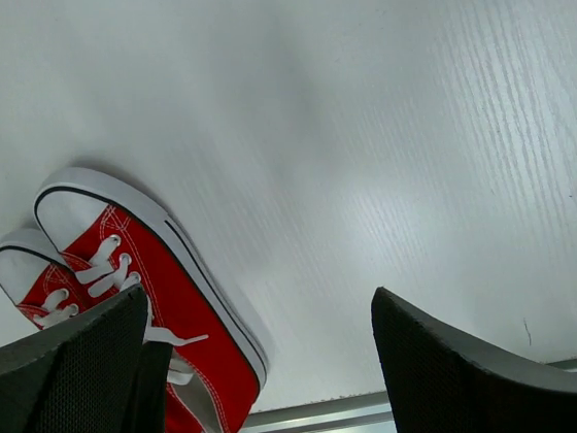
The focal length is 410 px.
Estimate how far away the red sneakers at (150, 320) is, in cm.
32.3
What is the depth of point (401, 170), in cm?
27.0
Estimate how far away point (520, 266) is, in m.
0.27
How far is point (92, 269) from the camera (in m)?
0.32
